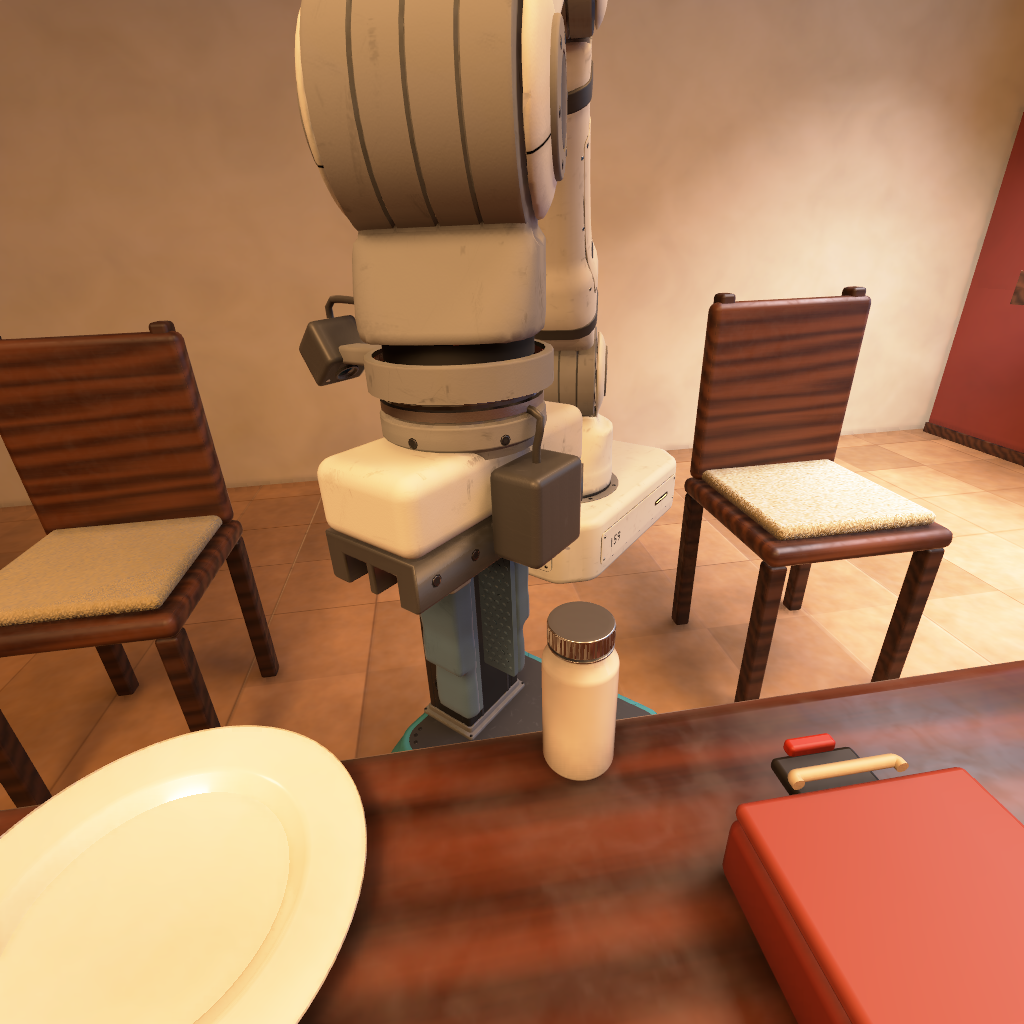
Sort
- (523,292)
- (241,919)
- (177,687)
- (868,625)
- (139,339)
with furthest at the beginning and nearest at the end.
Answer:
(868,625), (139,339), (177,687), (241,919), (523,292)

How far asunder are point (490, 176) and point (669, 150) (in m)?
3.070

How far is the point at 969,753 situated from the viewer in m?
0.420

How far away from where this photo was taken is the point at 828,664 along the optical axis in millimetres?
1589

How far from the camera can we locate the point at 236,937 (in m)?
0.318

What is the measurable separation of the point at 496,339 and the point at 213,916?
383 millimetres

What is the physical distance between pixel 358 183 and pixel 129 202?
10.008 ft

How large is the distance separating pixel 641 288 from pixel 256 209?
6.254 feet

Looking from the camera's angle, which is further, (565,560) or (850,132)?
(850,132)

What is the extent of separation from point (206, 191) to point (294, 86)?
1.937ft

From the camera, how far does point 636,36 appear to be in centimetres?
241.0

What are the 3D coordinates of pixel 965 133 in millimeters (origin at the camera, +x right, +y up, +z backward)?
(2336, 1949, -2788)

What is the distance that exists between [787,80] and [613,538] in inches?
118.89

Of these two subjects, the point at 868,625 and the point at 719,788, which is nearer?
the point at 719,788

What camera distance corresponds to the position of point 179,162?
2356 millimetres

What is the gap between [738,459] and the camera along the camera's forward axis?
1539 mm

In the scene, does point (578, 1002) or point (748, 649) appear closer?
point (578, 1002)

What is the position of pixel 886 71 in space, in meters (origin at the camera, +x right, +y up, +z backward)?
(1.809, 2.128, -2.615)

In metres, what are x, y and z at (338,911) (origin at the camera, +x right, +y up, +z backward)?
(-0.102, -0.235, -0.318)

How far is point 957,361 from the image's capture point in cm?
320.8

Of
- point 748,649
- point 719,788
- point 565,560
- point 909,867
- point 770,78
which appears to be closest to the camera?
point 909,867

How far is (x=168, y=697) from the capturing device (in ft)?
5.118

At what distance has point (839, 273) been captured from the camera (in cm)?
299.9
